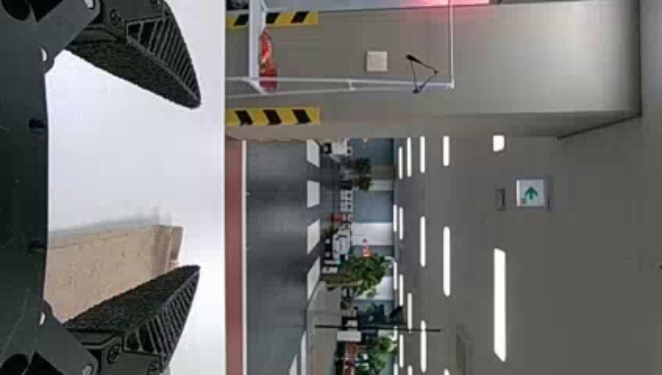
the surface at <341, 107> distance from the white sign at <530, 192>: 190 cm
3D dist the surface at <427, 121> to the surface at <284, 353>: 387 cm
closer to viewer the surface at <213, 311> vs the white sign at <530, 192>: the surface at <213, 311>
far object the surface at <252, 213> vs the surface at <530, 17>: the surface at <252, 213>
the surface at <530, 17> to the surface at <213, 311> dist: 235 cm
